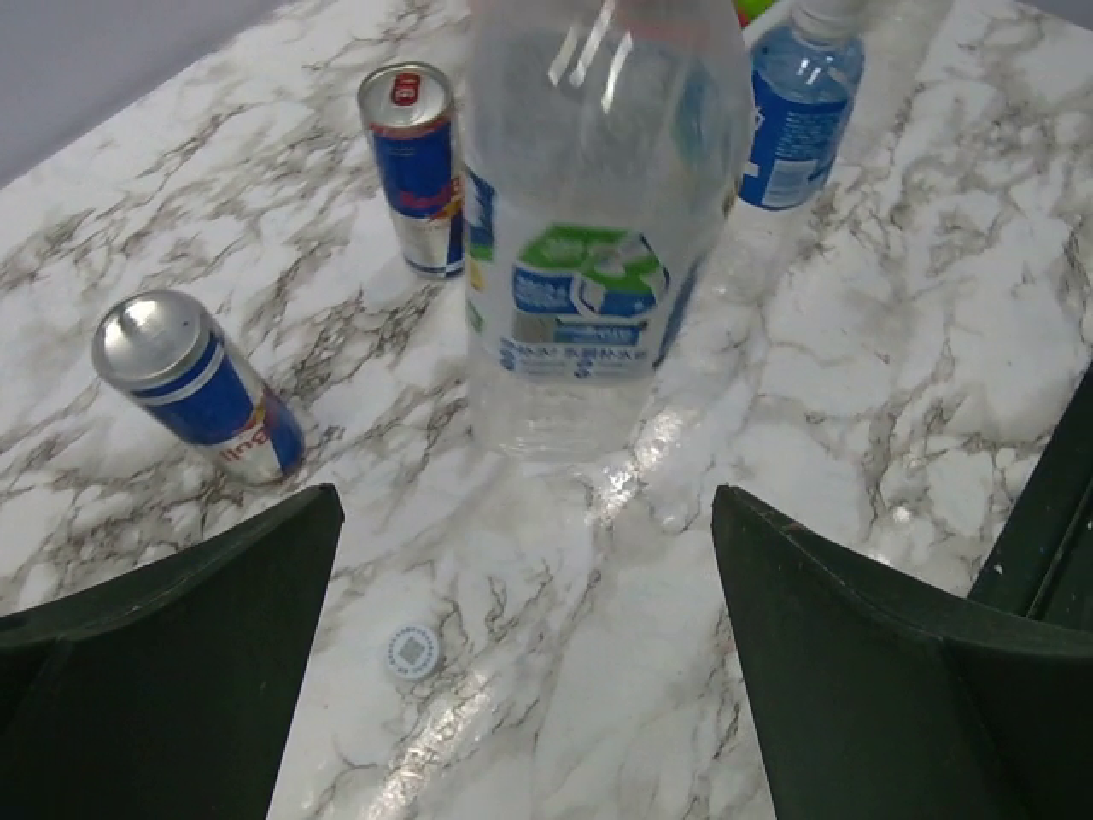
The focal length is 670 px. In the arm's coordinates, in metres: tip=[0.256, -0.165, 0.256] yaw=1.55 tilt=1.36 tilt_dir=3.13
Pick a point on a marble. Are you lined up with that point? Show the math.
Marble: pixel (882, 385)
Spot straight below the gripper: (551, 657)
Error right in the picture ≈ 0.215 m
Error up in the picture ≈ 0.166 m
Picture right, in the arm's axes = (cos(yaw), sin(yaw)) = (cos(1.55), sin(1.55)) = (0.021, 1.000)
Picture up, in the arm's axes = (-sin(yaw), cos(yaw)) = (-1.000, 0.021)
Move = error right × picture right + error up × picture up = 0.215 × (0.021, 1.000) + 0.166 × (-1.000, 0.021) = (-0.161, 0.218) m
New position = tip + move = (0.256, -0.165) + (-0.161, 0.218) = (0.095, 0.053) m
Length of the move = √((-0.161)² + 0.218²) = 0.271 m
Lined up (within 0.02 m)? 0.271 ≥ 0.02, so no
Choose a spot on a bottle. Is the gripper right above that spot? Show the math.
Bottle: pixel (810, 58)
Spot straight below the gripper: (551, 657)
Error right in the picture ≈ 0.123 m
Error up in the picture ≈ 0.233 m
Picture right, in the arm's axes = (cos(yaw), sin(yaw)) = (cos(1.55), sin(1.55)) = (0.021, 1.000)
Picture up, in the arm's axes = (-sin(yaw), cos(yaw)) = (-1.000, 0.021)
Move = error right × picture right + error up × picture up = 0.123 × (0.021, 1.000) + 0.233 × (-1.000, 0.021) = (-0.230, 0.128) m
New position = tip + move = (0.256, -0.165) + (-0.230, 0.128) = (0.026, -0.037) m
Length of the move = √((-0.230)² + 0.128²) = 0.263 m
Lined up (within 0.02 m)? 0.263 ≥ 0.02, so no
